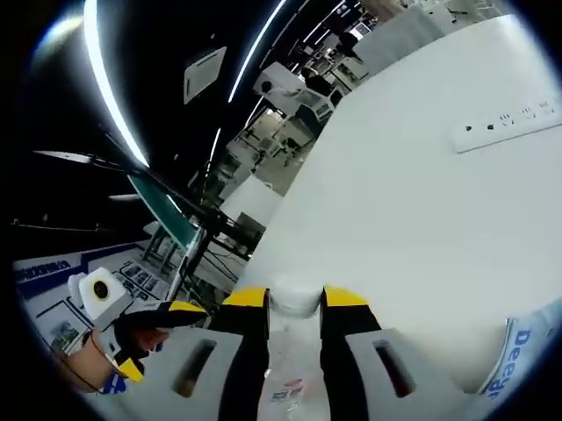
Query: Check: the surface at [158, 238] nearer than 260 centimeters to camera? Write 1 for yes and 0 for no.
Result: 0
Query: how far apart the surface at [309, 88] and the surface at [295, 78]
In cm, please.
Result: ~258 centimeters
Query: Say which is nearer to the lens: the surface at [309, 66] or the surface at [343, 59].
Result: The surface at [309, 66].
Query: Camera distance of the surface at [295, 78] in cm?
Result: About 420 centimeters from the camera.
Query: depth from camera for the surface at [338, 117]
In cm, please.
Result: About 62 centimeters.
Query: I want to know how far the surface at [309, 88] is from the camera. In cm, please.
Result: Estimated at 230 centimeters.
Query: the camera and the surface at [303, 181] more than 30 centimeters apart? Write 1 for yes and 0 for no.
Result: 1
